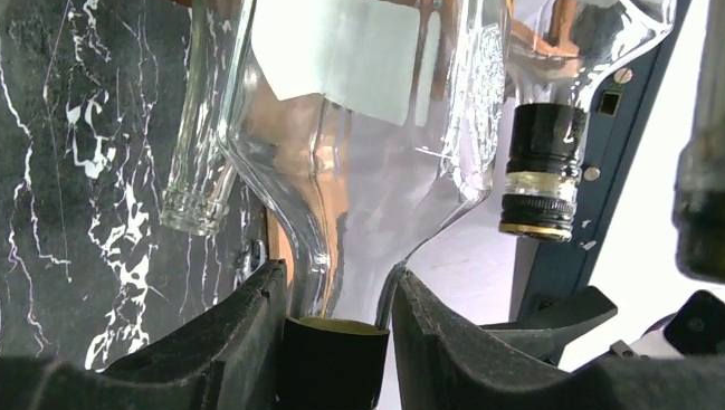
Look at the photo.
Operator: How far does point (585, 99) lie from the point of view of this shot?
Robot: Roughly 200 mm.
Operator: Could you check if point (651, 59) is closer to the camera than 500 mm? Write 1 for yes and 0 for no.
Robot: 1
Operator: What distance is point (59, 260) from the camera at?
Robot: Roughly 233 mm.
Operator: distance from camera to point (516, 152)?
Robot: Roughly 202 mm.
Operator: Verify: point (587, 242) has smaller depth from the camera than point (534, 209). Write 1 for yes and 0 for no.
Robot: 0
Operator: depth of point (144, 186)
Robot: Roughly 293 mm.
